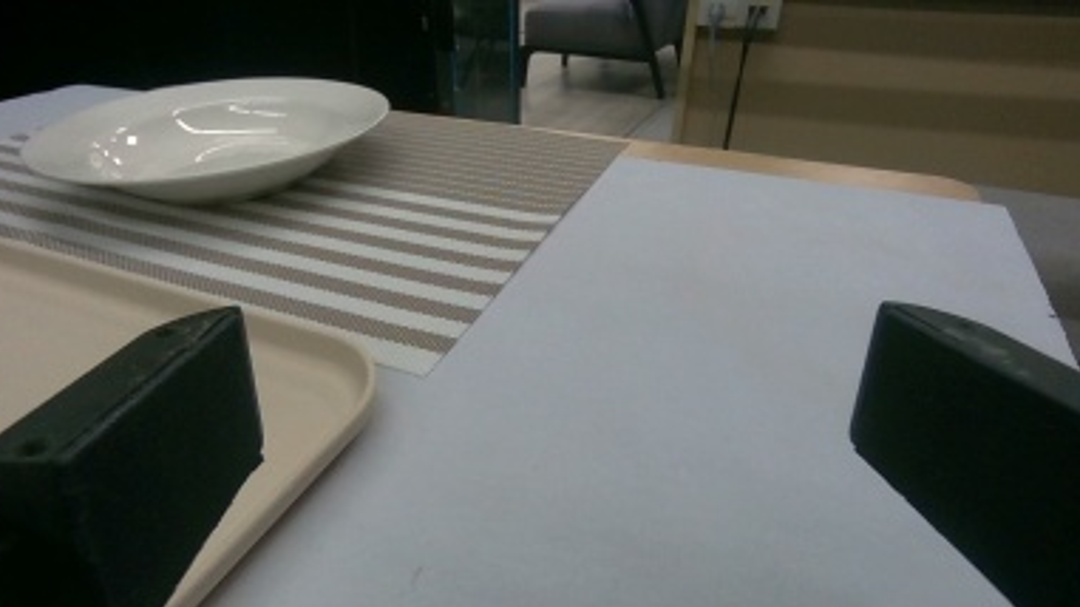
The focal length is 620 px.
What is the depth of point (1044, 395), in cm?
6.8
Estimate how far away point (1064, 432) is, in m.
0.066
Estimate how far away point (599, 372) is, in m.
0.228
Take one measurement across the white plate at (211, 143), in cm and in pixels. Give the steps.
Real size: about 19.2 cm
Edge pixels: (24, 161), (373, 126)
Size in pixels = sqrt((373 - 24)^2 + (161 - 126)^2) = 351 px
